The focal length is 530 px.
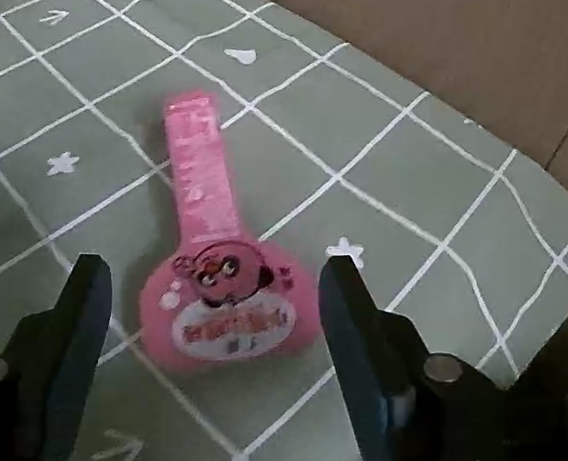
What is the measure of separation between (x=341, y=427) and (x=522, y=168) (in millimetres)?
137

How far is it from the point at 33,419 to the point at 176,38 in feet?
0.68

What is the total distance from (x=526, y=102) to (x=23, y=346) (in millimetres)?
207

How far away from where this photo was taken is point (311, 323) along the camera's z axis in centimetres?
16.1

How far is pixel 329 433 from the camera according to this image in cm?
14.8

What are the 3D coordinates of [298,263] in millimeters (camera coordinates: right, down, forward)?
(5, 10, 162)

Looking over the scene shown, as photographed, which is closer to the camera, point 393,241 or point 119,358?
point 119,358

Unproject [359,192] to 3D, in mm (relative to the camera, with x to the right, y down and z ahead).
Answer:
(28, -14, 198)

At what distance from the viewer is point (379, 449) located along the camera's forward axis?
0.258ft

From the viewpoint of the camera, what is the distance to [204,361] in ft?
0.49

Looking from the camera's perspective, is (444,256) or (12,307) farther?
(444,256)

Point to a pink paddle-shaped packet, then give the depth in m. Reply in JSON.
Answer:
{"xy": [217, 278], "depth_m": 0.153}

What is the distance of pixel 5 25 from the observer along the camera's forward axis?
9.00 inches

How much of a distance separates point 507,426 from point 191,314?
9.5cm

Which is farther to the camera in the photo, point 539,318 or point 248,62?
point 248,62

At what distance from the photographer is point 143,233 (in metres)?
0.18

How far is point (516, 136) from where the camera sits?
0.22 m

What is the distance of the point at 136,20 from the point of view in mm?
241
